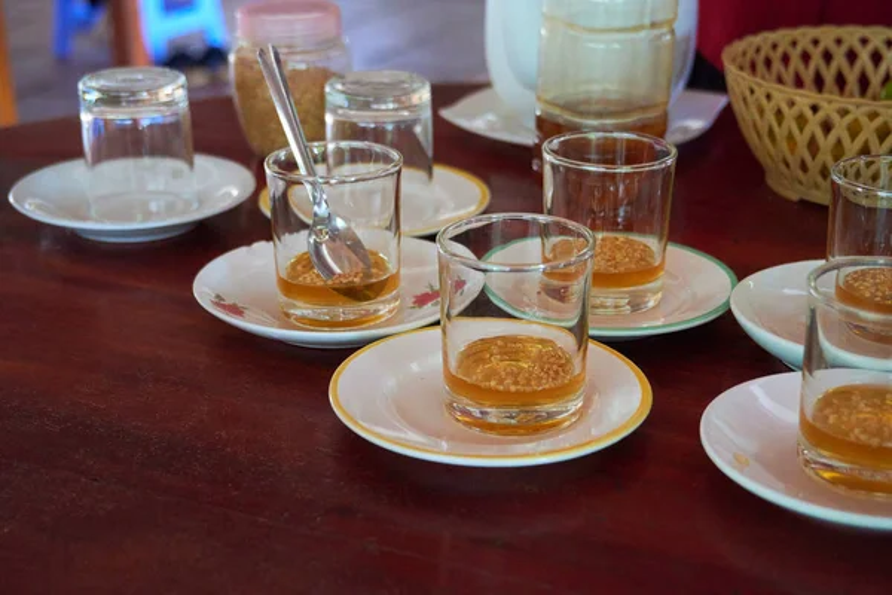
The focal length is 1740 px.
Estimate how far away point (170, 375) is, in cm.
79.7
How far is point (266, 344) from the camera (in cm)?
83.1
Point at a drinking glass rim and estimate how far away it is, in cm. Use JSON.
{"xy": [513, 267], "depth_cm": 71.2}
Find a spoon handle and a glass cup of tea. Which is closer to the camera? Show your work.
Spoon handle: at (286, 109), depth ≈ 89.4 cm
Glass cup of tea: at (515, 320), depth ≈ 74.9 cm
Compare the depths: 74.9 < 89.4
Closer to the camera: glass cup of tea
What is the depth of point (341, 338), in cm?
80.7
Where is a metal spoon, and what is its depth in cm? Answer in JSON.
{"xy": [326, 223], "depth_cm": 86.6}
